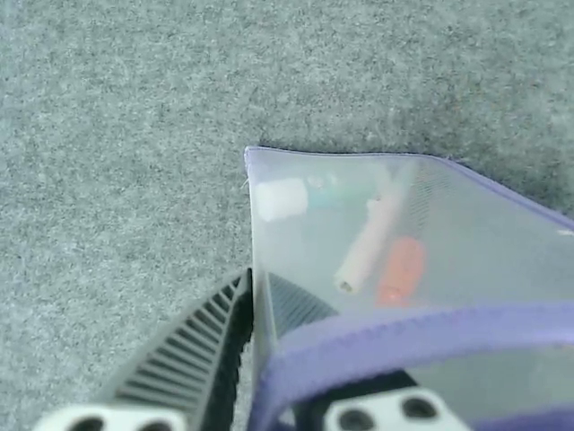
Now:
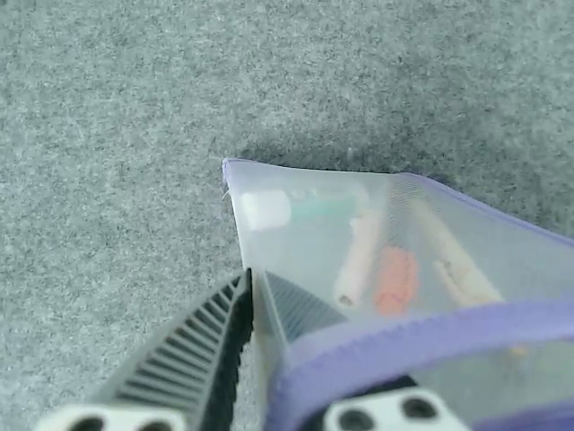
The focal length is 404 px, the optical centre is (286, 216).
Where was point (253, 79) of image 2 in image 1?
[300, 36]
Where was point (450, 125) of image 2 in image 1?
[496, 96]
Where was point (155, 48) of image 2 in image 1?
[209, 0]
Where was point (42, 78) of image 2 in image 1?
[99, 21]
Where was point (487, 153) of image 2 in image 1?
[532, 127]
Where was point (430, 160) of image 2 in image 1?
[472, 129]
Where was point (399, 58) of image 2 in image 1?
[449, 27]
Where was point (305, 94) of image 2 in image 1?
[350, 55]
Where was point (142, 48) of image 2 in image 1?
[196, 0]
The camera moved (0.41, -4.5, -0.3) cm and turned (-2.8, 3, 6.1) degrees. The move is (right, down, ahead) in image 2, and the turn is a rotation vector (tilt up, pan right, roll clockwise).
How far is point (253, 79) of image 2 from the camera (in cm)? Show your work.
Match in image 1: (300, 36)
Lens distortion: small
Without the rotation = (300, 36) rotated by (2.8, -3, -6.1) degrees = (258, 12)
Shift in y = 12 - 79 = -67 px
Pixels from centre = 12 - 216 = -204 px
Depth = (focal length * move down - pixels from centre * move ahead) / shift = (404 * (-4.5) - (-204) * (-0.3)) / (-67) = (-1818 - 61.2) / (-67) = -1879.2 / (-67) = 28.0 cm
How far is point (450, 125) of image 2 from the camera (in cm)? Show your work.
Match in image 1: (496, 96)
Lens distortion: small
Without the rotation = (496, 96) rotated by (2.8, -3, -6.1) degrees = (458, 57)
Shift in y = 57 - 125 = -68 px
Pixels from centre = 57 - 216 = -159 px
Depth = (focal length * move down - pixels from centre * move ahead) / shift = (404 * (-4.5) - (-159) * (-0.3)) / (-68) = (-1818 - 47.7) / (-68) = -1865.7 / (-68) = 27.4 cm
